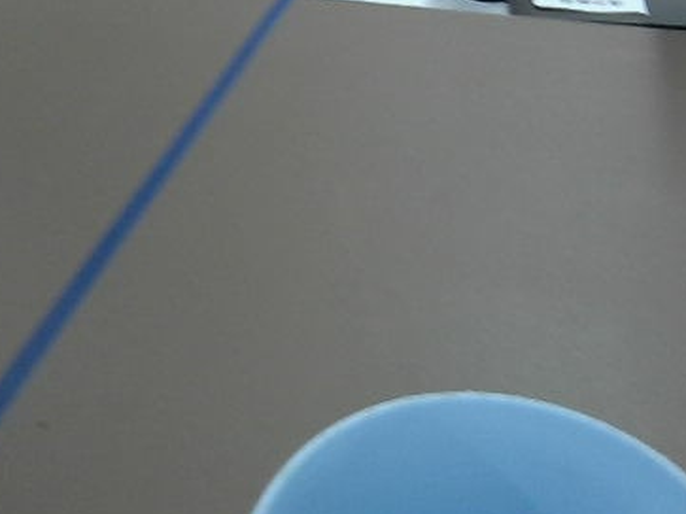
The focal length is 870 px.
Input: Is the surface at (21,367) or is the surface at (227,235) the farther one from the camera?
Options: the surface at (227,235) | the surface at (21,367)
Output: the surface at (227,235)
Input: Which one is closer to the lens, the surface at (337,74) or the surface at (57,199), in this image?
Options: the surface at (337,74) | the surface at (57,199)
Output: the surface at (57,199)
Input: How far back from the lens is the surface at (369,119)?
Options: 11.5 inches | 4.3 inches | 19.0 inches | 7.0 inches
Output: 19.0 inches
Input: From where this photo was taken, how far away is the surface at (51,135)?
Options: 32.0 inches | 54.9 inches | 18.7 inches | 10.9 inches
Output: 18.7 inches
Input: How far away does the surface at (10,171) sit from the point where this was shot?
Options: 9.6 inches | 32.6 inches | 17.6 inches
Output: 17.6 inches
